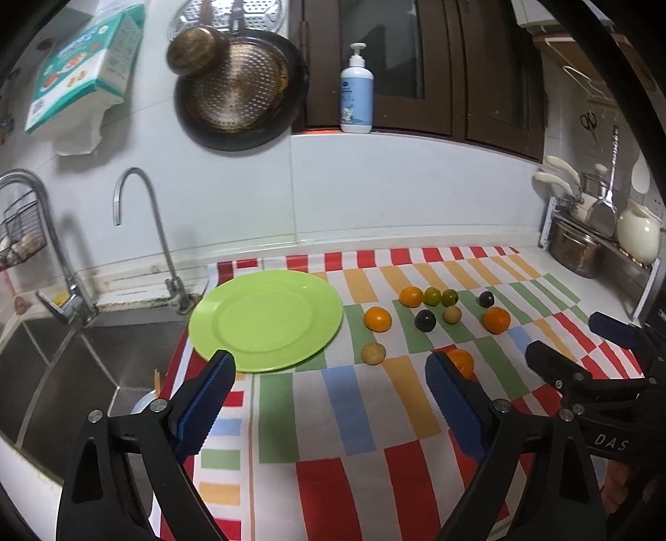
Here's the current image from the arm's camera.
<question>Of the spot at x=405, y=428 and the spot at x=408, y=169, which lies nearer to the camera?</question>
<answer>the spot at x=405, y=428</answer>
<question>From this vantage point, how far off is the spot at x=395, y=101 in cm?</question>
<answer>43.2 centimeters</answer>
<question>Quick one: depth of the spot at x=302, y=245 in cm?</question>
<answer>48.3 centimeters</answer>
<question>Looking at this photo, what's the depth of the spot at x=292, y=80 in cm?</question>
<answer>30.2 centimeters</answer>
